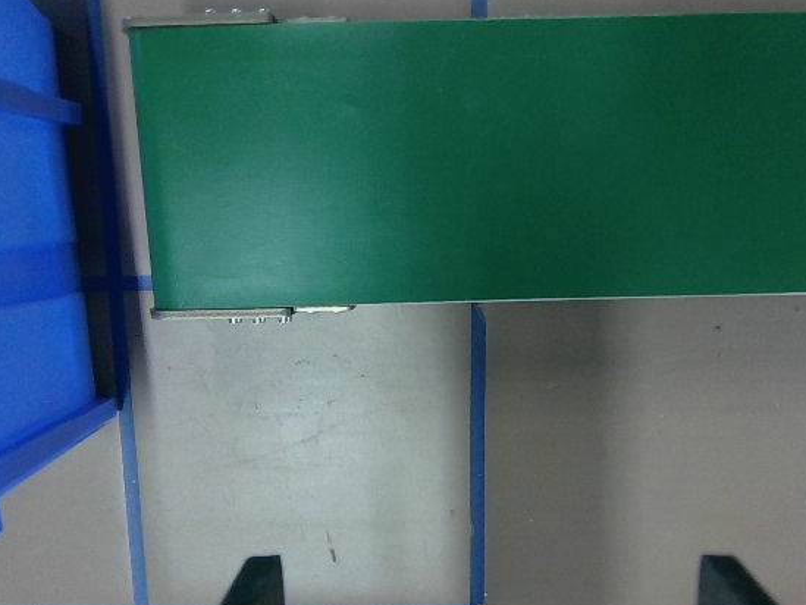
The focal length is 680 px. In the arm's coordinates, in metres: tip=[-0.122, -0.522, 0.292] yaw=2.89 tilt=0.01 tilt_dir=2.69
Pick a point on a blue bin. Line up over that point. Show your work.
Blue bin: at (37, 406)
Going straight down, the gripper lands at: (461, 358)
Gap right in the image ≈ -0.244 m
Gap up in the image ≈ -0.011 m
Image right, in the arm's axes = (cos(yaw), sin(yaw)) = (cos(2.89), sin(2.89)) = (-0.969, 0.249)
Image up, in the arm's axes = (-sin(yaw), cos(yaw)) = (-0.249, -0.969)
Move = gap right × image right + gap up × image up = -0.244 × (-0.969, 0.249) + (-0.011) × (-0.249, -0.969) = (0.239, -0.050) m
Target = tip + move = (-0.122, -0.522) + (0.239, -0.050) = (0.117, -0.572) m
Length of the move = √(0.239² + (-0.050)²) = 0.244 m
Already lined up (within 0.02 m)? 0.244 ≥ 0.02, so no
